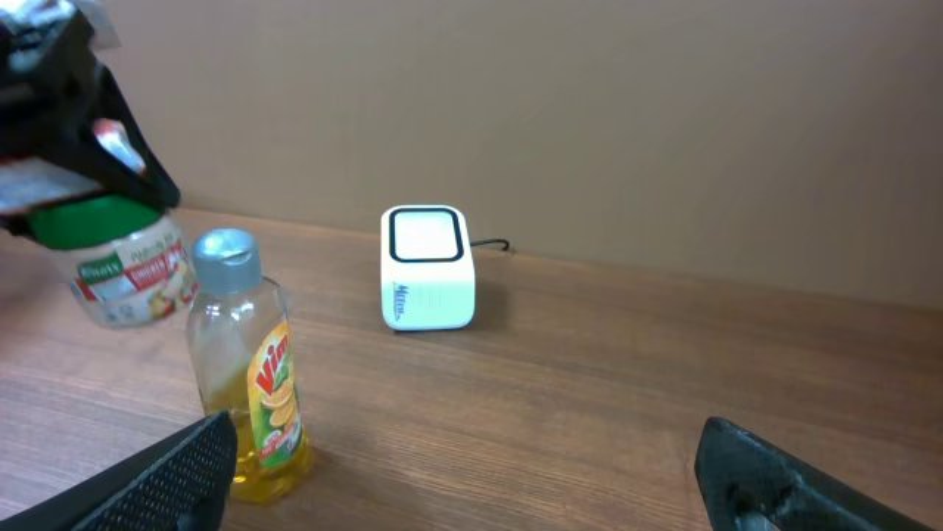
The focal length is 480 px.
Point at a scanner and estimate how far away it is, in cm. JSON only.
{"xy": [428, 266], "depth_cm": 45.3}
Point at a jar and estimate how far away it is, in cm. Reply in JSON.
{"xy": [121, 266], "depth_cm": 26.5}
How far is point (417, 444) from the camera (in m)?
0.334
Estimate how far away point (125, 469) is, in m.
0.068
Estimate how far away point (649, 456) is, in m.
0.331
